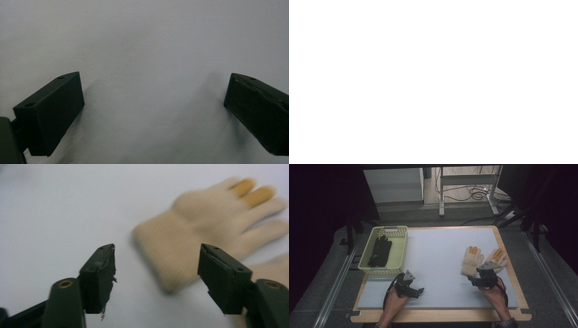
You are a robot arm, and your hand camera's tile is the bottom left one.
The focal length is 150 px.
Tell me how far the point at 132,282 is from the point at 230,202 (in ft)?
0.453

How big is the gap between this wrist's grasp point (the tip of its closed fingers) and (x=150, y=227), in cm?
4.3

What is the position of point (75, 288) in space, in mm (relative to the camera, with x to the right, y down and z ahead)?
(-29, 18, 62)

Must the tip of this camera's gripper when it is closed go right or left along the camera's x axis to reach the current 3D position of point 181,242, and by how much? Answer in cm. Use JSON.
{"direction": "right", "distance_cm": 2.6}

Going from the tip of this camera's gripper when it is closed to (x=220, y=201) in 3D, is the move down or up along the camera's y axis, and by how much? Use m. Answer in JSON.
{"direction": "up", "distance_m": 0.054}

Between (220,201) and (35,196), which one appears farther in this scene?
(35,196)

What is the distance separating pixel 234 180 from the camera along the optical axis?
0.213 meters

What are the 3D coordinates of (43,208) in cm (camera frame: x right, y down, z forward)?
(-13.0, -4.9, 19.0)

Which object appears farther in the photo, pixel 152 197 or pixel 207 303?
pixel 152 197

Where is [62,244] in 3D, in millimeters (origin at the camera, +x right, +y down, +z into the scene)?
(-89, -2, 161)

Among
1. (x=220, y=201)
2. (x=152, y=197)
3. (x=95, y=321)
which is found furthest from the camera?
(x=152, y=197)

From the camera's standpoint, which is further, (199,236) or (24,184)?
(24,184)

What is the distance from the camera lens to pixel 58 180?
22.4 centimetres

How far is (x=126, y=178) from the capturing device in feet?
0.740

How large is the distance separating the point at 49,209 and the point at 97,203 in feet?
0.203

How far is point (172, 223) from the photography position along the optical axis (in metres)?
0.148

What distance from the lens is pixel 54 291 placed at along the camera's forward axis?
0.198 ft

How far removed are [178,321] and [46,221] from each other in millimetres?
182

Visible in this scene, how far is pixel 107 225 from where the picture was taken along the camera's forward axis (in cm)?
17.5

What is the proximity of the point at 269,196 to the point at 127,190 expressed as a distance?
0.186m

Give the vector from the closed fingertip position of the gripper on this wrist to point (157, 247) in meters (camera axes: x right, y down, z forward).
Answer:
(0.004, -0.008, 0.025)

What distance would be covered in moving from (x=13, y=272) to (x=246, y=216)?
0.832ft

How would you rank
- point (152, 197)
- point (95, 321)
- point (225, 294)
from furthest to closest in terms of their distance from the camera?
1. point (152, 197)
2. point (95, 321)
3. point (225, 294)

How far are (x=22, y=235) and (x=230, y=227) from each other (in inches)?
8.86

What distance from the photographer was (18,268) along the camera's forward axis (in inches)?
5.76

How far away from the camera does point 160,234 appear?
5.62 inches

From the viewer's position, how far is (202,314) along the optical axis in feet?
0.417
